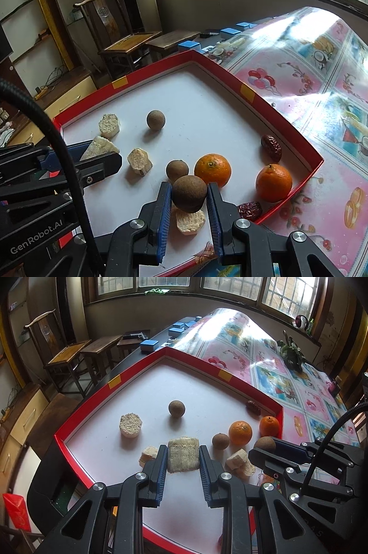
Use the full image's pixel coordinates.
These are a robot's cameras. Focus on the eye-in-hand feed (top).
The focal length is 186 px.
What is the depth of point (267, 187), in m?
0.144
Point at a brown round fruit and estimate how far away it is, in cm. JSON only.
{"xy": [189, 193], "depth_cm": 11.2}
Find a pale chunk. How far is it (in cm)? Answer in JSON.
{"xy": [190, 222], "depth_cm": 14.5}
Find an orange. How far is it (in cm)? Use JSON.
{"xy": [213, 170], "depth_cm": 15.7}
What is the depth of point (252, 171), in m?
0.179
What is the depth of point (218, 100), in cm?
24.5
